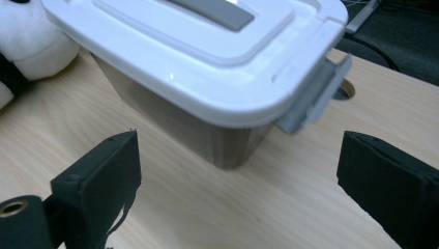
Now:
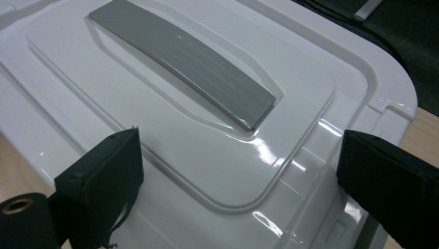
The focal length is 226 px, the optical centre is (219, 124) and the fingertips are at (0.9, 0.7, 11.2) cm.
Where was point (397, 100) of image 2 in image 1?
[333, 14]
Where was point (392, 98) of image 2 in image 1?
[330, 13]
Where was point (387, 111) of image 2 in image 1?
[328, 21]
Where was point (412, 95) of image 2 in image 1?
[344, 13]
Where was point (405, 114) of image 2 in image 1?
[339, 20]
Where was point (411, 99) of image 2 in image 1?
[343, 14]
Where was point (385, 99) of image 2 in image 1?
[325, 13]
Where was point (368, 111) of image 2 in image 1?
[315, 20]
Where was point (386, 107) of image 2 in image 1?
[327, 17]
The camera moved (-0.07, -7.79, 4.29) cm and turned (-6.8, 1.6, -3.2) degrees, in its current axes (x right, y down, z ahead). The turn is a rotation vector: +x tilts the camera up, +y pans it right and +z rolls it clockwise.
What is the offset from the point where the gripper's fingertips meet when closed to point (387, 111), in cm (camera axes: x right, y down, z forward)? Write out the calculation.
Same point in image 1: (328, 21)
Lens distortion: small
With the camera's turn undone = (328, 21) rotated by (6.8, -1.6, 3.2) degrees = (333, -5)
Shift in y = -5 - 111 = -116 px
Pixels from centre = -5 - 124 = -129 px
Depth = (focal length · move down - pixels from centre · move ahead) / shift = (226 · (-7.79) - (-129) · 4.29) / (-116) = (-1760.54 - (-553.41)) / (-116) = -1207.13 / (-116) = 10.4 cm
Right of the camera ≈ 7.9 cm
Down from the camera ≈ -0.6 cm
From the fingertips = (right, down, depth) - fingertips = (7.9, -0.6, 10.4) - (0.9, 0.7, 11.2) = (7.0, -1.3, -0.8) cm
Is that point where the fingertips would close? no
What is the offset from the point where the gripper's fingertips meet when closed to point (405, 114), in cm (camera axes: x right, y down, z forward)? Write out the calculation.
Same point in image 1: (339, 20)
Lens distortion: small
With the camera's turn undone = (339, 20) rotated by (6.8, -1.6, 3.2) degrees = (345, -5)
Shift in y = -5 - 114 = -119 px
Pixels from centre = -5 - 124 = -129 px
Depth = (focal length · move down - pixels from centre · move ahead) / shift = (226 · (-7.79) - (-129) · 4.29) / (-119) = (-1760.54 - (-553.41)) / (-119) = -1207.13 / (-119) = 10.1 cm
Right of the camera = (x - centre x) · depth / focal length = (405 - 219) · 10.1 / 226 = 8.3 cm
Down from the camera = (y - centre y) · depth / focal length = (114 - 124) · 10.1 / 226 = -0.4 cm
From the fingertips = (right, down, depth) - fingertips = (8.3, -0.4, 10.1) - (0.9, 0.7, 11.2) = (7.4, -1.1, -1.1) cm
Is that point where the fingertips would close? no
